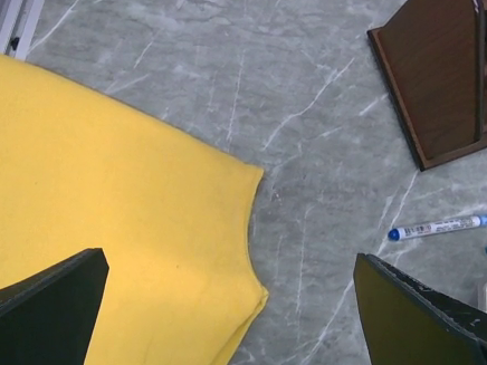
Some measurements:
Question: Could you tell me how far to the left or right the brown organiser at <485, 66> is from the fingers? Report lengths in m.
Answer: Roughly 0.185 m right.

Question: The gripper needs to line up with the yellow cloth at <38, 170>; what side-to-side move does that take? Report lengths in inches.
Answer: My estimate is 6.4 in left.

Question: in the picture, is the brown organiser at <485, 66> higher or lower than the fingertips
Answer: In the picture, the brown organiser at <485, 66> appears higher than the fingertips.

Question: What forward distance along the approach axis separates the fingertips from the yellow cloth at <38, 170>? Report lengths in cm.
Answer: Something like 16.4 cm.

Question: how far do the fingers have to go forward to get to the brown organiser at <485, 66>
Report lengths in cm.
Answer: Approx. 21.6 cm.

